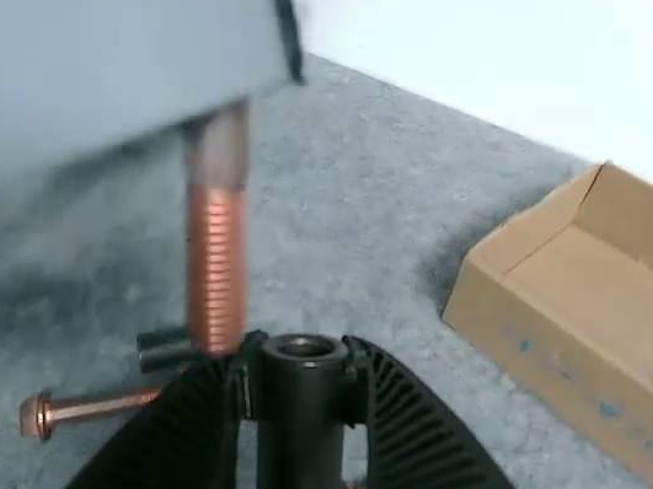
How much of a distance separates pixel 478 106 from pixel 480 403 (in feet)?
1.000

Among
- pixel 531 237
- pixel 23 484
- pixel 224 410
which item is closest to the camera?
pixel 224 410

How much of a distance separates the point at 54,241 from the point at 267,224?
0.123 metres

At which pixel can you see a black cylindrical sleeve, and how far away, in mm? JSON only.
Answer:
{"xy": [301, 441], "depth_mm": 117}

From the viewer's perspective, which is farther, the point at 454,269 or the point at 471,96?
the point at 471,96

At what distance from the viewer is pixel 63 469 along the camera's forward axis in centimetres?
22.6

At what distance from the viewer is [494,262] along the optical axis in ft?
1.029

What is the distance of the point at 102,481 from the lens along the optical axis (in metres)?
0.079

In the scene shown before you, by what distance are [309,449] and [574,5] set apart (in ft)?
1.353

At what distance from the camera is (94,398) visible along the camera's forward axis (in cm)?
24.6

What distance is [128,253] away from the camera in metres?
0.319

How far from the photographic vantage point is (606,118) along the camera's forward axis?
17.29 inches

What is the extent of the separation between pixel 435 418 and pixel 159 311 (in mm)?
220

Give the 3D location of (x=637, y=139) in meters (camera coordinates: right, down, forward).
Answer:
(0.244, -0.082, 0.433)

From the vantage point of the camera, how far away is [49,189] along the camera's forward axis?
13.88 inches

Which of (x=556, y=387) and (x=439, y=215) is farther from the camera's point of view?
(x=439, y=215)

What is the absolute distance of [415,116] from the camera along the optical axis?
48.7cm

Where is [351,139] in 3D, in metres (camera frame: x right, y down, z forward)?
(0.020, -0.085, 0.446)
